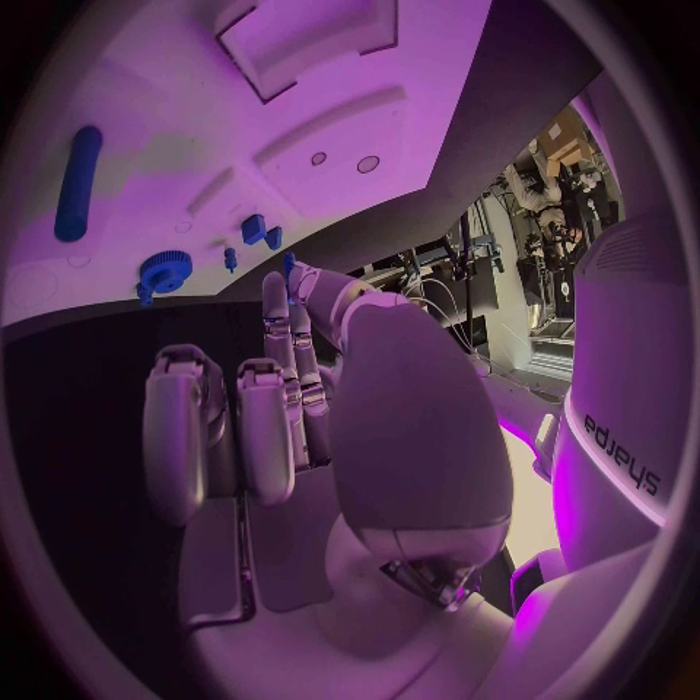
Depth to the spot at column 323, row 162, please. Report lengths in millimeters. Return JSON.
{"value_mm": 130}
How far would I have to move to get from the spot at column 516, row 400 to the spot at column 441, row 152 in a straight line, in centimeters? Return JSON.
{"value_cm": 41.4}
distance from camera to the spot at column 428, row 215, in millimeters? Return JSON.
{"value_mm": 350}
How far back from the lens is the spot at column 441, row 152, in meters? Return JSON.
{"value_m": 0.164}
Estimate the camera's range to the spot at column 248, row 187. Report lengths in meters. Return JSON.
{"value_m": 0.126}
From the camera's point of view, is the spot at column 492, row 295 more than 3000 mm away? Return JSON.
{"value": false}
